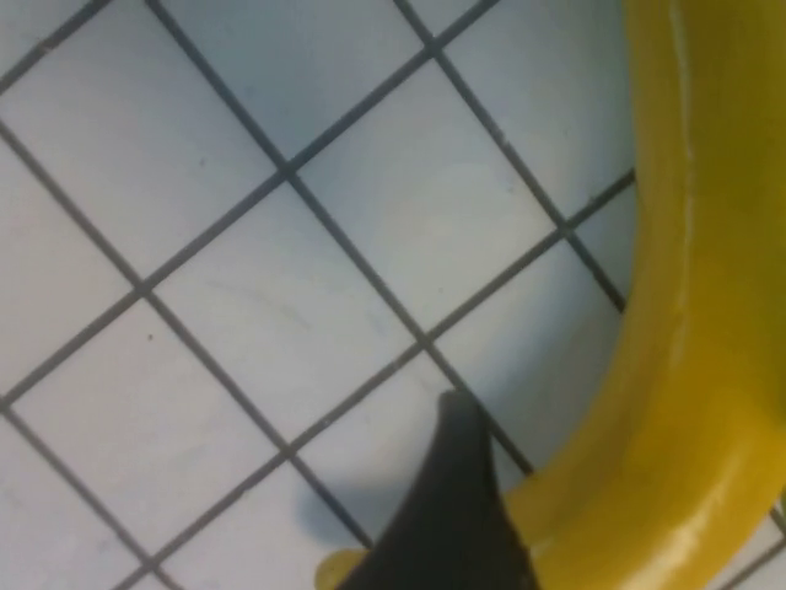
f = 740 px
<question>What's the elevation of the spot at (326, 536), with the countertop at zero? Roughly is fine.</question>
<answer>Relative to the countertop, the height of the spot at (326, 536) is 0 centimetres.</answer>
